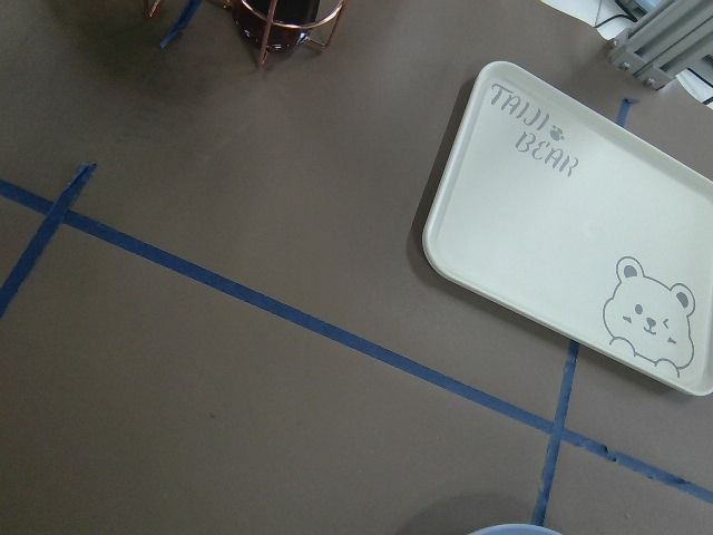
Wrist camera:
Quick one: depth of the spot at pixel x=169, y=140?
37.3 cm.
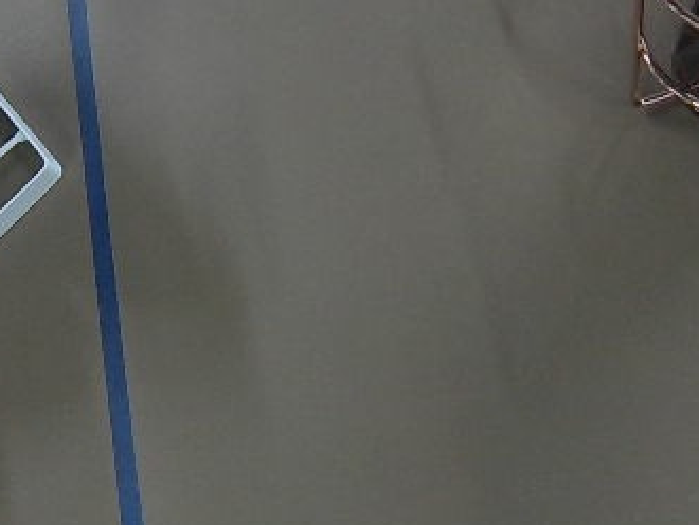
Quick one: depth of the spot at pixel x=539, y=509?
38.6 cm.
